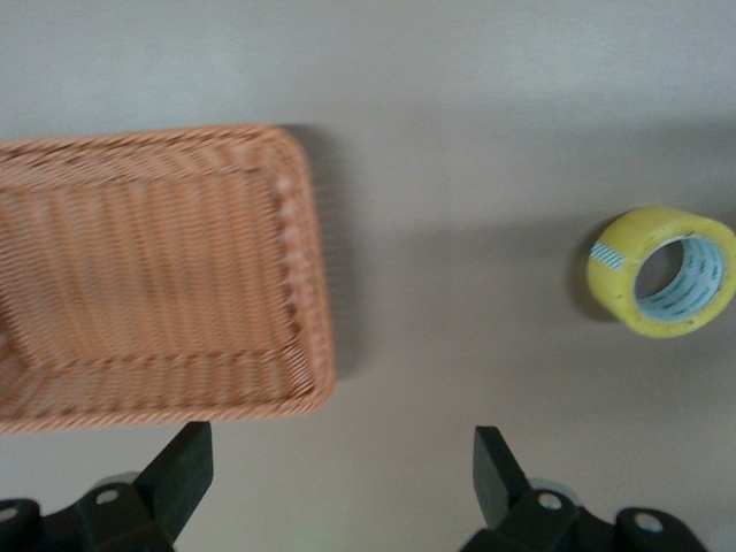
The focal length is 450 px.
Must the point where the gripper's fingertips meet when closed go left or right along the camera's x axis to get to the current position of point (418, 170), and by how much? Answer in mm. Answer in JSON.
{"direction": "right", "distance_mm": 50}

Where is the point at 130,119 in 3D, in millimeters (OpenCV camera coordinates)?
(-198, -133, 363)

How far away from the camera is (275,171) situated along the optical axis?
0.36 m

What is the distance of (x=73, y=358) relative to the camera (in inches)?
17.30

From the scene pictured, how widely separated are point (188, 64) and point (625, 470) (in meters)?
0.61

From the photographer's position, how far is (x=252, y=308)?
1.389ft

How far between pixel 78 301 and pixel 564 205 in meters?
0.46

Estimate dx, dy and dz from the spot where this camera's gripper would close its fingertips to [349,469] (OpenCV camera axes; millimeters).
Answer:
(-15, 152, 339)

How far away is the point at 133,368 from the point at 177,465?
360mm

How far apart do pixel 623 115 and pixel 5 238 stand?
1.797 feet

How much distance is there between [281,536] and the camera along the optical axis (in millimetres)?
539

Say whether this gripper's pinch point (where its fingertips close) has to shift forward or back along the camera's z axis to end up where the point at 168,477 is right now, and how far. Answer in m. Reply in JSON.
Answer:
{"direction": "back", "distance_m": 0.046}

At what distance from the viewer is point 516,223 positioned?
0.41m

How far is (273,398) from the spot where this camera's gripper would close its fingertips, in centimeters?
25.2

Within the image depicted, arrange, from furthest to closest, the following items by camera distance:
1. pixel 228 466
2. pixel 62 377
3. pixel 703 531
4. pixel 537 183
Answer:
pixel 703 531
pixel 228 466
pixel 62 377
pixel 537 183

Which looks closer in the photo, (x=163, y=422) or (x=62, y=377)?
(x=163, y=422)

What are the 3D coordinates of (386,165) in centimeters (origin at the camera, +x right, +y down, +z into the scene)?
(1.3, -9.9, 38.2)

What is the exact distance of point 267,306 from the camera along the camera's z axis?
1.387ft

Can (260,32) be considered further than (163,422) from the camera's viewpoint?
No

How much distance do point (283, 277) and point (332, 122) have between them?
0.473 ft

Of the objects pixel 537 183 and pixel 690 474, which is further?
pixel 690 474

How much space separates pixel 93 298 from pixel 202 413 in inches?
6.01

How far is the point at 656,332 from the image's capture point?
1.311ft

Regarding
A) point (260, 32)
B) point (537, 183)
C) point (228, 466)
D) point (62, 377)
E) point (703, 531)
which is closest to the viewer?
point (260, 32)

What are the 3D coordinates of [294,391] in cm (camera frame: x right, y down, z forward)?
(-6.9, 10.0, 40.1)

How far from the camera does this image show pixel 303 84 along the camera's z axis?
1.171 ft

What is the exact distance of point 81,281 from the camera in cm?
40.9
